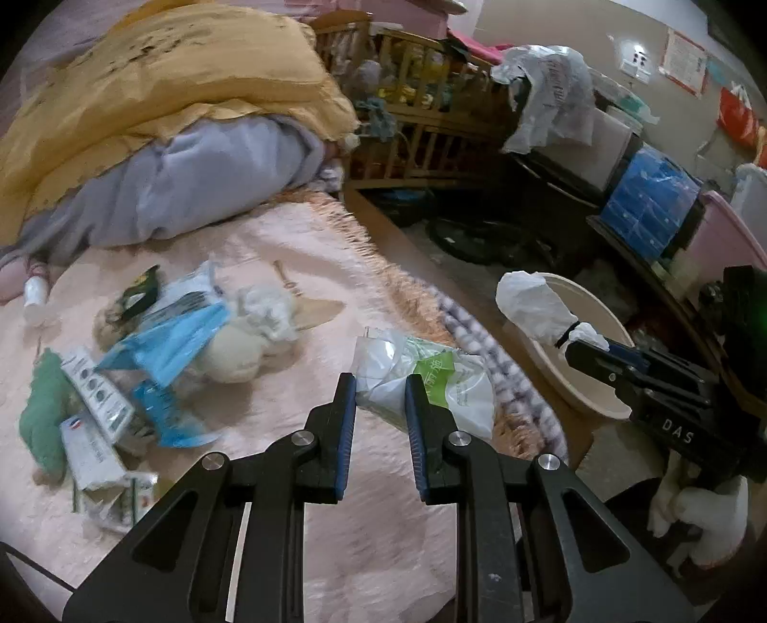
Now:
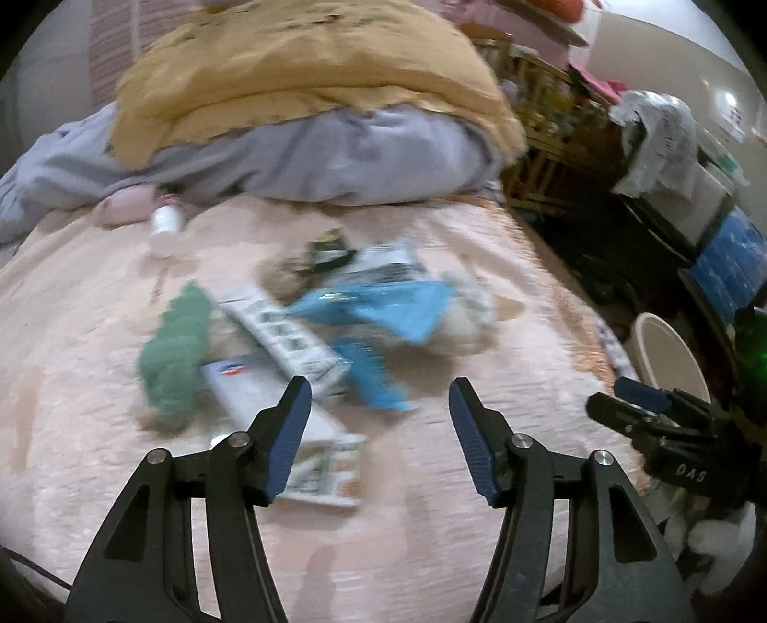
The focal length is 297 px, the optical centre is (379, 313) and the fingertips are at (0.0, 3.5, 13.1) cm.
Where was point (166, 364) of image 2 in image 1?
[32, 427]
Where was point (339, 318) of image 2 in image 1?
[129, 364]
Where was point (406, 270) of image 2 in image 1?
[204, 296]
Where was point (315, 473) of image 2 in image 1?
[127, 509]
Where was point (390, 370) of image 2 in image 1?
[177, 407]
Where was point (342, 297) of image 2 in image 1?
[121, 346]
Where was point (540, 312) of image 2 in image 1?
[368, 306]
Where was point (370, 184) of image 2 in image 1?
[172, 214]
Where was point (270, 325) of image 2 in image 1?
[86, 380]
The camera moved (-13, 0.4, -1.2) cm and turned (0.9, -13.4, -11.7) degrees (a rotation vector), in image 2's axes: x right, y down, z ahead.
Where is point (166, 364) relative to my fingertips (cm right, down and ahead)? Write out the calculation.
Same point in image 1: (32, 427)
Lens distortion: too large to triangulate
Estimated depth: about 17.9 cm
Right of the camera: about -16.2 cm
Down from the camera: about 3.9 cm
Offset = (right, down, depth) - fingertips = (-16.2, 3.9, 17.9) - (0.0, 3.5, 13.1) = (-16.2, 0.4, 4.8) cm
Would closing now pinch that exact spot? no
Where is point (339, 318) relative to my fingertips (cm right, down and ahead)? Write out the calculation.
Same point in image 1: (129, 364)
Lens distortion: too large to triangulate
Estimated depth: about 22.6 cm
Right of the camera = (x - centre x) * depth / focal length = (339 - 379) * 22.6 / 297 = -3.0 cm
Down from the camera = (y - centre y) * depth / focal length = (318 - 313) * 22.6 / 297 = 0.4 cm
Offset = (right, down, depth) - fingertips = (-3.0, 0.4, 22.6) - (0.0, 3.5, 13.1) = (-3.0, -3.1, 9.5) cm
Would closing now pinch that exact spot? no
